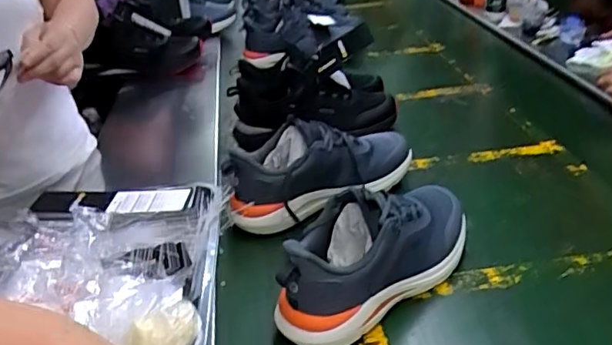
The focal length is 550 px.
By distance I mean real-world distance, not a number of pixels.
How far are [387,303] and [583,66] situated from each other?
0.930 metres

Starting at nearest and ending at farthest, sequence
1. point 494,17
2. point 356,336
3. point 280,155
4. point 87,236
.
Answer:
1. point 356,336
2. point 87,236
3. point 280,155
4. point 494,17

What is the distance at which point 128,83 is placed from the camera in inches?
53.90

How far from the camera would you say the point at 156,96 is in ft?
4.608

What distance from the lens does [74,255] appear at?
2.167 feet

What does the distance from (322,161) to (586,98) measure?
1.925 feet

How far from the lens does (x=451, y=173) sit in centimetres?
91.4

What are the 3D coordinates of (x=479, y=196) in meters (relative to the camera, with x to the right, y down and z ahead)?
(0.275, 0.038, 0.868)

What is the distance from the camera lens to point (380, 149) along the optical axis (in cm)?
85.7

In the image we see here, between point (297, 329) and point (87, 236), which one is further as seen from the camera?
point (87, 236)

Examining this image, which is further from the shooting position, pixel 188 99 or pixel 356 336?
pixel 188 99

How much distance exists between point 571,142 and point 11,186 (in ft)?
3.260

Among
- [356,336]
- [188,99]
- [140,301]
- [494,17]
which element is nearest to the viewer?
[140,301]

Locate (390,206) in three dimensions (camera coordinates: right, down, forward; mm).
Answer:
(97, 39, 627)

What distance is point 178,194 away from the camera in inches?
28.76

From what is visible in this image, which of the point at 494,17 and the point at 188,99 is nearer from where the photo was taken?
the point at 188,99

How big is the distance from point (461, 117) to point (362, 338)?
0.656 metres

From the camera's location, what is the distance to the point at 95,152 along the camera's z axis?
104.2 cm

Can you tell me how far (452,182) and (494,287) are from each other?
23.5 cm

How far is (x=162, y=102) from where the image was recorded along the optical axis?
1.413 metres

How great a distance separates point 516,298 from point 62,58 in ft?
2.134

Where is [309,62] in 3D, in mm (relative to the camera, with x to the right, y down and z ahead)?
(8, -215, 1075)

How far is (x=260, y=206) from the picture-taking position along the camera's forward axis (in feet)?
2.560
